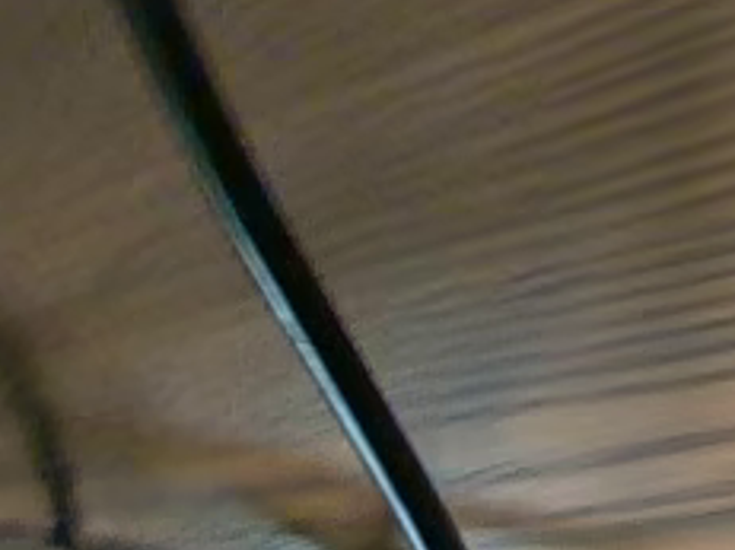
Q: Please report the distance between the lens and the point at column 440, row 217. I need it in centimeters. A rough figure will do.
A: 12 centimetres
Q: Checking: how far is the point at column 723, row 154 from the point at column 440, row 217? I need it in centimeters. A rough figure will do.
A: 3 centimetres
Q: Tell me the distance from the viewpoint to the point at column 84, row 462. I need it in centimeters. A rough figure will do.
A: 16 centimetres
